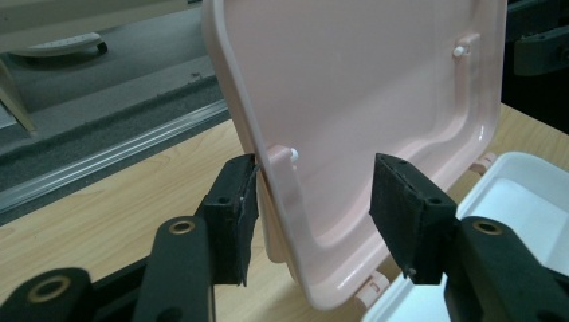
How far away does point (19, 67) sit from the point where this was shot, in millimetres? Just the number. 1435
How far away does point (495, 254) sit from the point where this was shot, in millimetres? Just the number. 57
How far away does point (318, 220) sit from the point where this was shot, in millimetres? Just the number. 162
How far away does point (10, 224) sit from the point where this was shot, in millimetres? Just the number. 296
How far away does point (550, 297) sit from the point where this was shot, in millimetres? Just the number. 47
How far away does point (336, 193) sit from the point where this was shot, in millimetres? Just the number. 169
